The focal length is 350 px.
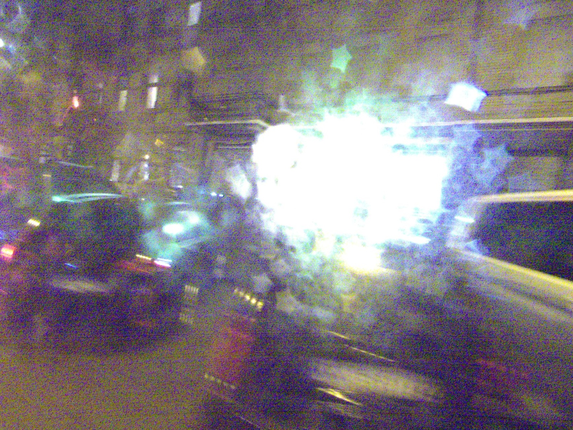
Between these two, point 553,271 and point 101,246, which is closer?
point 553,271

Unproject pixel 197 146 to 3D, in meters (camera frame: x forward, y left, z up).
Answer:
(15.84, 3.96, 2.92)

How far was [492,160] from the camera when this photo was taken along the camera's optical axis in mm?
9773

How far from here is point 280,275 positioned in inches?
173

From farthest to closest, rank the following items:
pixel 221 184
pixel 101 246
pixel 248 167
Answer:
pixel 248 167
pixel 221 184
pixel 101 246

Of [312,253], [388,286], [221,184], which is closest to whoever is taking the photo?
[312,253]

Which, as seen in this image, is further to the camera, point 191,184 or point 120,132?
point 120,132

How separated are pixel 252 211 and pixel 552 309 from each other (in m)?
7.56

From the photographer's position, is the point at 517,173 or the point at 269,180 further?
the point at 269,180

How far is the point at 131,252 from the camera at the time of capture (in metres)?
3.18

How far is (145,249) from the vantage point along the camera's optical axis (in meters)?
3.19

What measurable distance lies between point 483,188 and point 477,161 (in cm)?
75

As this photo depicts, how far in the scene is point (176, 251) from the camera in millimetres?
3832

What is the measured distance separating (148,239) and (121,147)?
1755 centimetres

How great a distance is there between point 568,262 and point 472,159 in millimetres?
8321

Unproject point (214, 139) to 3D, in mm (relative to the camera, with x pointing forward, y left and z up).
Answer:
(14918, 3024, 3033)

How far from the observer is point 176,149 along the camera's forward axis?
1681cm

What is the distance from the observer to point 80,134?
56.5ft

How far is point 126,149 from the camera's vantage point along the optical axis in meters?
18.5

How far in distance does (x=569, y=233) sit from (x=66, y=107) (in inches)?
902

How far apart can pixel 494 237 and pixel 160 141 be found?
53.5ft

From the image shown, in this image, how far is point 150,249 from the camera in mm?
3130

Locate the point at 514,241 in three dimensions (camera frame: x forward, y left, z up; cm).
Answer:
(325, -209, -23)
